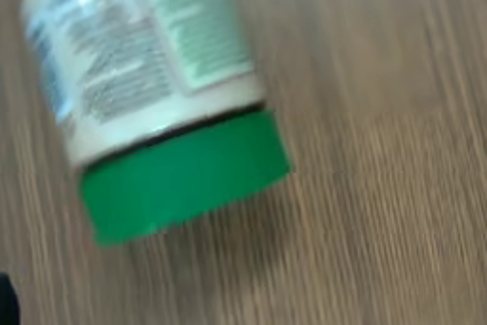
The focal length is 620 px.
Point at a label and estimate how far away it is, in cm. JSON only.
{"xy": [132, 21], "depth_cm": 17.3}
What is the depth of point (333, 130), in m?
0.242
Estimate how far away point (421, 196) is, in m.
0.241
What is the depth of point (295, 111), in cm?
24.1
